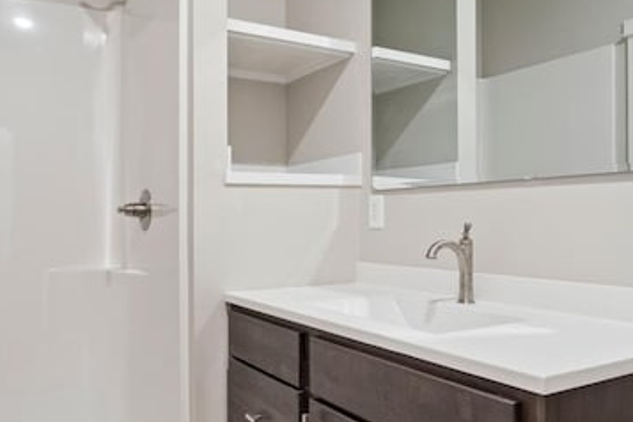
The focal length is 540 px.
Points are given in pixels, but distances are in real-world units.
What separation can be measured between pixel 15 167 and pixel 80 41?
592 millimetres

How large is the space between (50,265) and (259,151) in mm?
984

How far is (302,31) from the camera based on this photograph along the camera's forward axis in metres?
2.32

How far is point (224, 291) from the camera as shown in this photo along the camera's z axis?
164cm

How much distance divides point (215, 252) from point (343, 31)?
0.98 metres

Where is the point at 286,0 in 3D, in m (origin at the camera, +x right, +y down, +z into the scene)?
(-0.14, -0.91, 2.43)

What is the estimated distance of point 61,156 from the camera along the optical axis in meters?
2.13

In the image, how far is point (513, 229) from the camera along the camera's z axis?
1.46 meters

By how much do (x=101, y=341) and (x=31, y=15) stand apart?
134 centimetres

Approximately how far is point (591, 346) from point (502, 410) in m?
0.26

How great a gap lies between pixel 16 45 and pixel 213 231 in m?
1.19

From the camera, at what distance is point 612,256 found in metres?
1.26

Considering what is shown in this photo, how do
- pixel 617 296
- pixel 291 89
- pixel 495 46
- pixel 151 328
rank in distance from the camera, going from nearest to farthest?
1. pixel 617 296
2. pixel 495 46
3. pixel 151 328
4. pixel 291 89

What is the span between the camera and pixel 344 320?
3.88ft

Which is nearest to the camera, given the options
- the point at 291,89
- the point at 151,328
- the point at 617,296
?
the point at 617,296

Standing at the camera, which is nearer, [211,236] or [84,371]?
[211,236]

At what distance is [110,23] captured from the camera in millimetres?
2256

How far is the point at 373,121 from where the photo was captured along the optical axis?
1.91 metres

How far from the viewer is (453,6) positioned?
5.51ft

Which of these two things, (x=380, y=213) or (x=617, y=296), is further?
(x=380, y=213)

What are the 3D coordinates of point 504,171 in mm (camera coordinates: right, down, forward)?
(475, -99, 1486)

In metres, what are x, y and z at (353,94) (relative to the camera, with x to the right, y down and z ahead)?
(0.12, -0.41, 2.00)
